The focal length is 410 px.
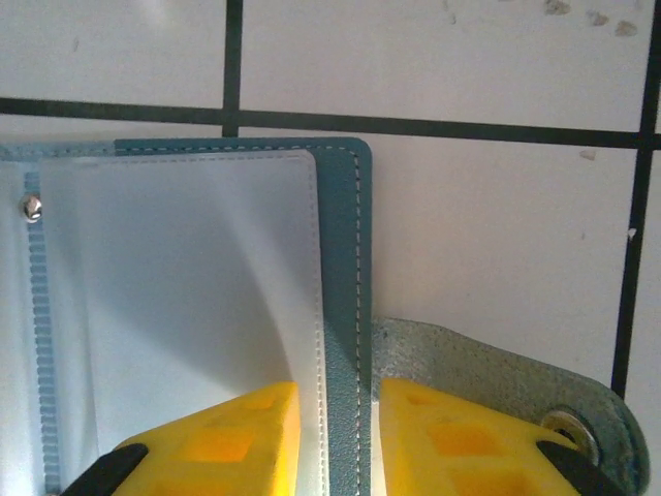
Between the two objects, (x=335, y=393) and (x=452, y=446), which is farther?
(x=335, y=393)

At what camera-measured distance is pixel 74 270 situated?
0.302 feet

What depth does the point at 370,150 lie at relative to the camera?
0.094 meters

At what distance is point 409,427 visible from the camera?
0.223 ft

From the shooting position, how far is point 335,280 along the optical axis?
3.75 inches

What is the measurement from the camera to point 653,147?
0.097m

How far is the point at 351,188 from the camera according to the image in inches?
3.68

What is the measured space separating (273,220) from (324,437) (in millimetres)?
54

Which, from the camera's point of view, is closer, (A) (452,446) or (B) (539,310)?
(A) (452,446)

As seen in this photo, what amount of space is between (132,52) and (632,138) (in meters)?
0.121

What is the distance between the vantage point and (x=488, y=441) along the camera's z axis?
2.66 inches

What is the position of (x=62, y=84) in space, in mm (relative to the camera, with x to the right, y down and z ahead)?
(-64, -40, 96)

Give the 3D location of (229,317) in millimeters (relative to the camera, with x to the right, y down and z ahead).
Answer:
(-23, 15, 94)

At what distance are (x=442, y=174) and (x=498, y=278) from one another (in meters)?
0.029

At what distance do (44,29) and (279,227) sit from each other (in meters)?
0.072

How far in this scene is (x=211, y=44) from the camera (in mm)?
95

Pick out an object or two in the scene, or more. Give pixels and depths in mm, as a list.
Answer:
- pocket [176,289]: 93 mm
